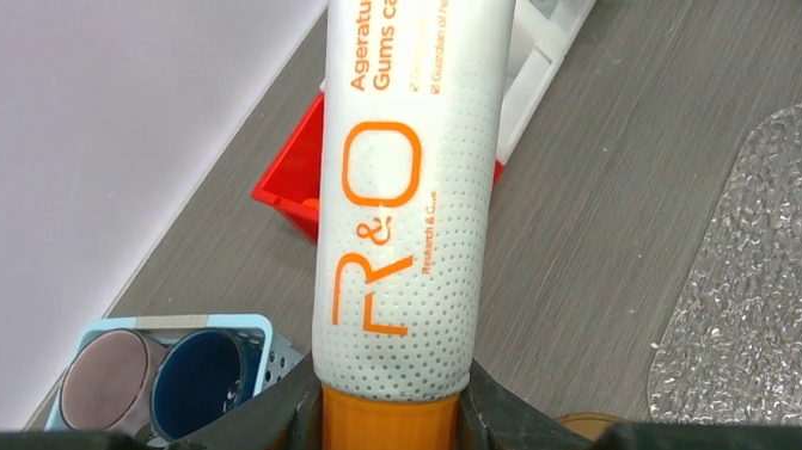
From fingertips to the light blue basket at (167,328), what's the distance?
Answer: 0.329 meters
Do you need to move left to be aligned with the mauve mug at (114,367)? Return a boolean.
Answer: true
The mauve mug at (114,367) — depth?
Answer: 0.425 meters
